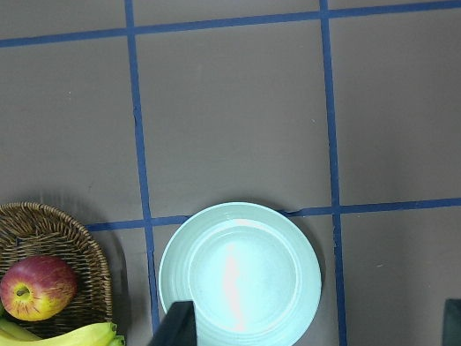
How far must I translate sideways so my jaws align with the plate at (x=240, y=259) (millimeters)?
About 80 millimeters left.
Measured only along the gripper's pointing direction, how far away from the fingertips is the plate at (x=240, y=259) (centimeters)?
It's 34.2 centimeters.
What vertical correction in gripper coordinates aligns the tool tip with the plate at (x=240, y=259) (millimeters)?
Move the gripper 96 millimeters down.
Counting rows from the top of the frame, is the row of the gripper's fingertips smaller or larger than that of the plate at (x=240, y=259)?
The row number is larger for the gripper's fingertips.
